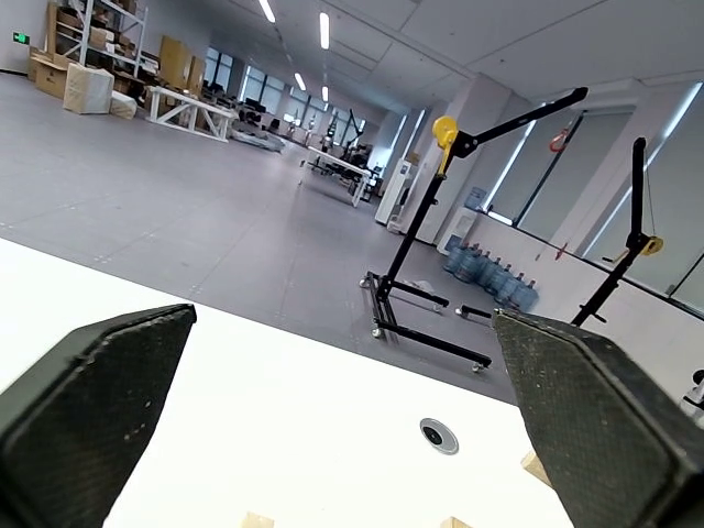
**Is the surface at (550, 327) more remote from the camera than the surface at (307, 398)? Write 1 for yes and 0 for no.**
0

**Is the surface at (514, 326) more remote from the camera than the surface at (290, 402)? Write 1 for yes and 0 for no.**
0

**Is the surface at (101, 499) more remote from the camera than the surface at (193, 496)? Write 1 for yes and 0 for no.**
0

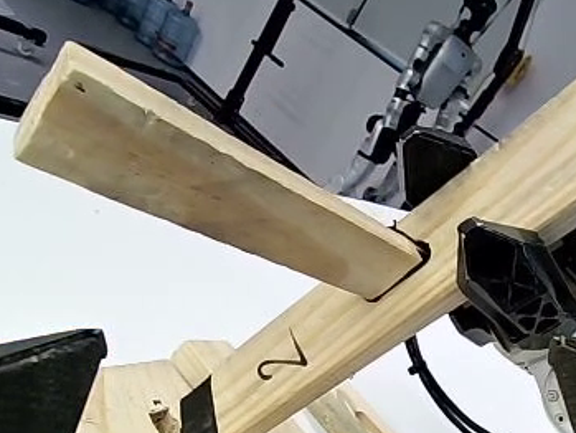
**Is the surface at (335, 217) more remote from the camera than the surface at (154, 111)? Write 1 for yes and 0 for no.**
1

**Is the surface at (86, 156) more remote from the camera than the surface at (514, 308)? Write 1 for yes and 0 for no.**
0

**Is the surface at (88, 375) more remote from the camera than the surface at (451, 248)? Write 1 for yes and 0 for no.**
0

